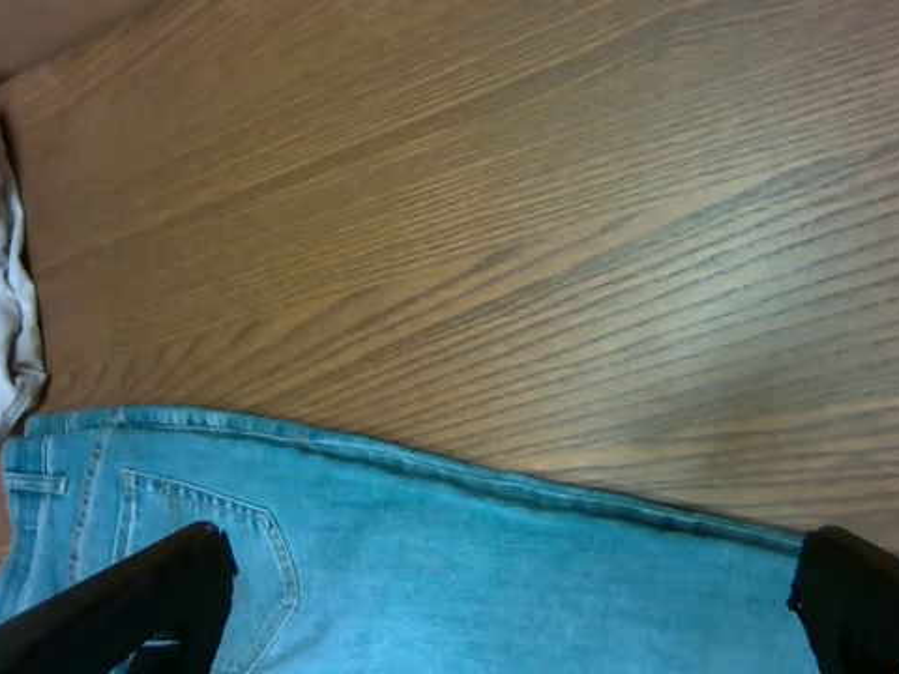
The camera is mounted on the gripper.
1. Horizontal and vertical move so the jaws point at the denim @ (433, 564) in cm? Answer in a sentence.
I'd say 4.8 cm left and 20.0 cm down.
2. Teleop check — nudging the hand 8.1 cm forward, would it still be short of the denim @ (433, 564)? Write 1 for yes and 0 for no.
1
3. Camera view: the pocket @ (163, 504) left or right of the gripper? Tell me briefly.
Left, I think.
4. depth from camera for the pocket @ (163, 504)
In cm, please. Tell me briefly.
Maybe 40.6 cm.
